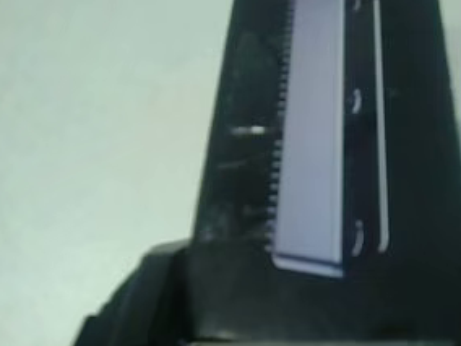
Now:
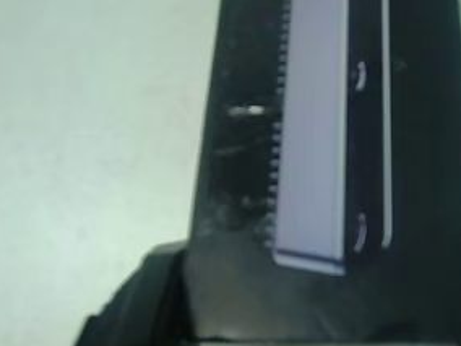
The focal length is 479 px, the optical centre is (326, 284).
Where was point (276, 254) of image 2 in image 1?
moved
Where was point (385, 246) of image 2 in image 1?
moved
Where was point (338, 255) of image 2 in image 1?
moved
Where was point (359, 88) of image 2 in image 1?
moved
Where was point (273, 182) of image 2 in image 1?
moved
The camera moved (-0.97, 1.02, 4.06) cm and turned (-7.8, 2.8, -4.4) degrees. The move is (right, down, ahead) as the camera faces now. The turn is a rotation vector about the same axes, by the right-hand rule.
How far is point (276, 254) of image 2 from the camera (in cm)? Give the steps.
Match in image 1: it moved, so can't triangulate
Depth ≈ 9.4 cm
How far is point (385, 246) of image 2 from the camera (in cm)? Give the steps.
Match in image 1: it moved, so can't triangulate
Depth ≈ 9.2 cm
